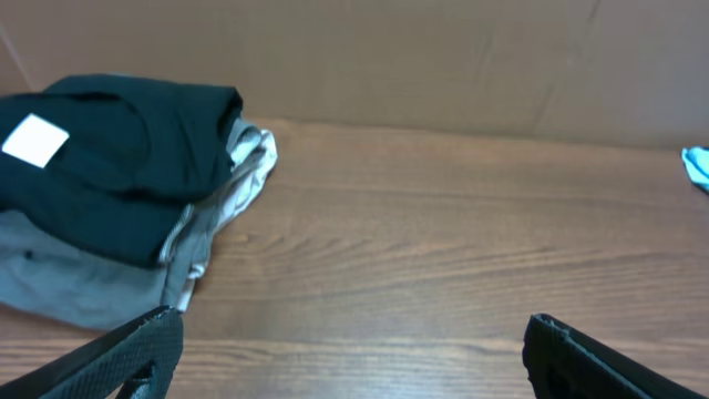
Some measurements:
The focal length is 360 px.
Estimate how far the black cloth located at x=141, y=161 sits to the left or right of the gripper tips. From here, 17.1 cm left.
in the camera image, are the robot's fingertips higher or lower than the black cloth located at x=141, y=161 In the camera image, the robot's fingertips appear lower than the black cloth located at x=141, y=161.
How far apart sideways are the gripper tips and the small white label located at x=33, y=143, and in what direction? Close to 23.7 cm left.
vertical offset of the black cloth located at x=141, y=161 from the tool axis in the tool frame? Move 2.6 cm down.
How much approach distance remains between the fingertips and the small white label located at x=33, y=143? Looks like 18.3 cm.
